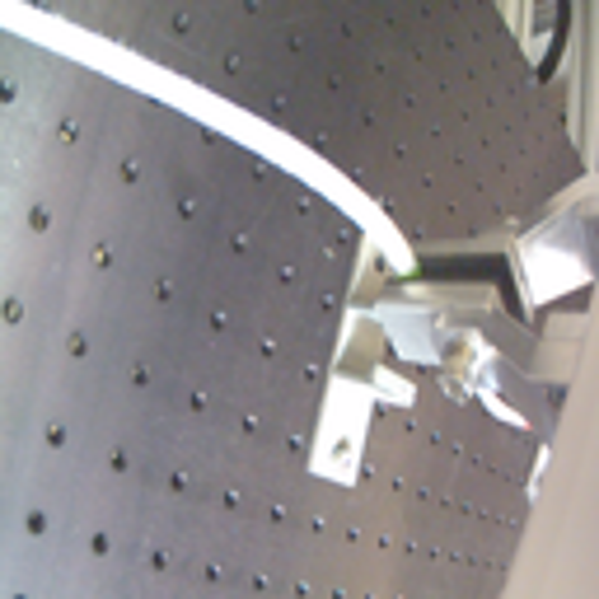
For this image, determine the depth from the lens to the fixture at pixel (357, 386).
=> 21.2 centimetres
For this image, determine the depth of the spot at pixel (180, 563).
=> 18.1 centimetres
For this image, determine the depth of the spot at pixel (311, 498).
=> 22.0 centimetres
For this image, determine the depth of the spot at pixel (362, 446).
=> 23.9 centimetres
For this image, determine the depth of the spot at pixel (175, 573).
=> 18.0 centimetres
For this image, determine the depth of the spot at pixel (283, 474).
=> 21.0 centimetres
